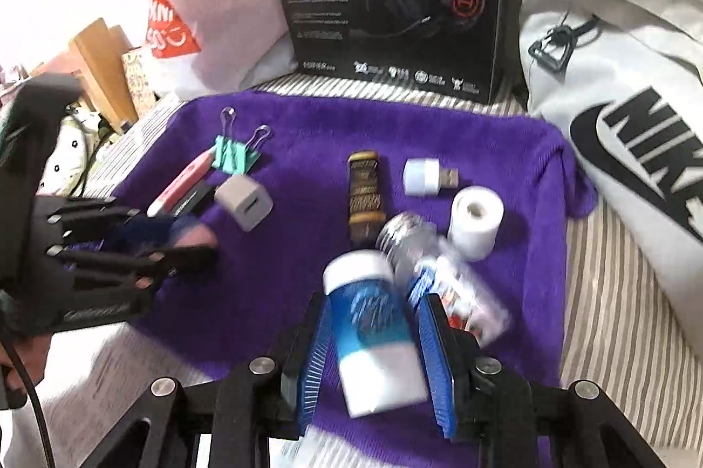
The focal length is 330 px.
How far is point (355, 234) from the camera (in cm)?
19.8
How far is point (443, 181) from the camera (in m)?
0.210
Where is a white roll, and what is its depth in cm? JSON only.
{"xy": [477, 208], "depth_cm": 17.8}
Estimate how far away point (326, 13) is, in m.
0.267
